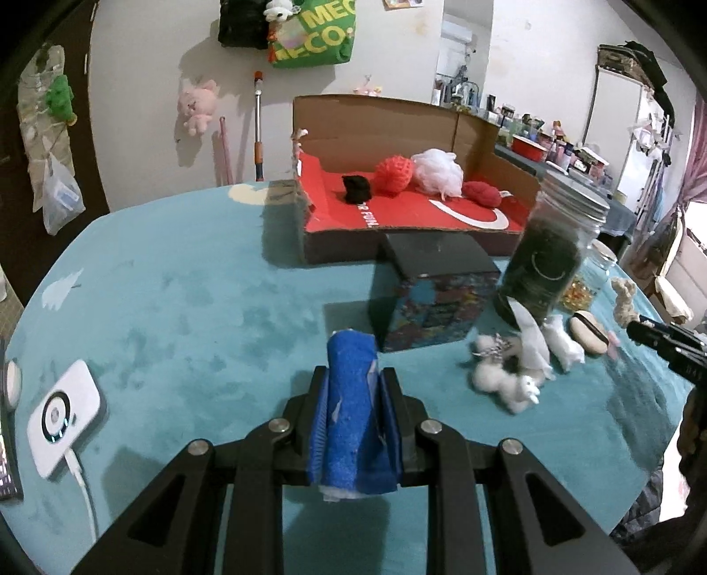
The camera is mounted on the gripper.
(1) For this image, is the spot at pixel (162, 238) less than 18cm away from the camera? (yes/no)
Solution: no
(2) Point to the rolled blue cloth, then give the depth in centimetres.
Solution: (351, 398), 10.3cm
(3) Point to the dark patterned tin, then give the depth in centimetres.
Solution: (435, 305), 15.1cm
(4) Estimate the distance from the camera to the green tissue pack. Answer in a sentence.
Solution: No green tissue pack in view, so I can't say.
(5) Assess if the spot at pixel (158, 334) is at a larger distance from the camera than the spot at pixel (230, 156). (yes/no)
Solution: no
